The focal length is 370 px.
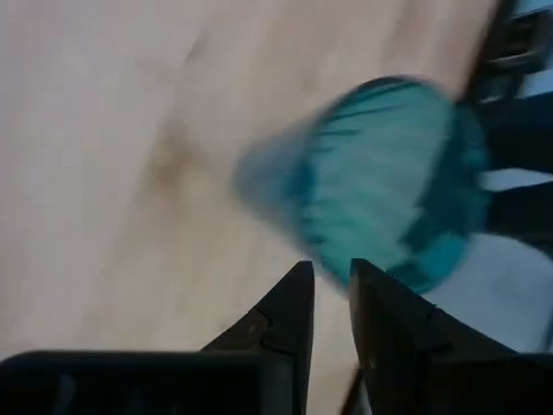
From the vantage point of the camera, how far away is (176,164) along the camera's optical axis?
0.895 ft

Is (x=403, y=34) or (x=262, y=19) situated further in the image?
(x=403, y=34)

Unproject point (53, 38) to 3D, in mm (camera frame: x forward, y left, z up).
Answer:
(239, 141, 107)

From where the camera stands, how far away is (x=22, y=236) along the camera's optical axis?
24.3cm

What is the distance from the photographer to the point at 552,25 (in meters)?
0.322

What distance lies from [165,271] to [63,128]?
0.118 metres

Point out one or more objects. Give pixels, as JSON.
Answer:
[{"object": "tumbler", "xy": [377, 186]}]

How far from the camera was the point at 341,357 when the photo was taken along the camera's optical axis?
342mm

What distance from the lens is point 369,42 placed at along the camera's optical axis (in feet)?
1.047

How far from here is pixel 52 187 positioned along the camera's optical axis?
246mm

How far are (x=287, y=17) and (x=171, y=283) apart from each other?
8.75 inches

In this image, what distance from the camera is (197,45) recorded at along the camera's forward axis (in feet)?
0.887

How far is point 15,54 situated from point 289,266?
238 millimetres

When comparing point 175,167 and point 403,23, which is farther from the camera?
point 403,23

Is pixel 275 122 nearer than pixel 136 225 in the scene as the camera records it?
No

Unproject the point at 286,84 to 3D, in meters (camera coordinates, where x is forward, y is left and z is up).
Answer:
(0.296, -0.008, 0.097)

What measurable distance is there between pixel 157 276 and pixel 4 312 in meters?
0.096

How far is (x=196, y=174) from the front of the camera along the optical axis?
0.913 feet
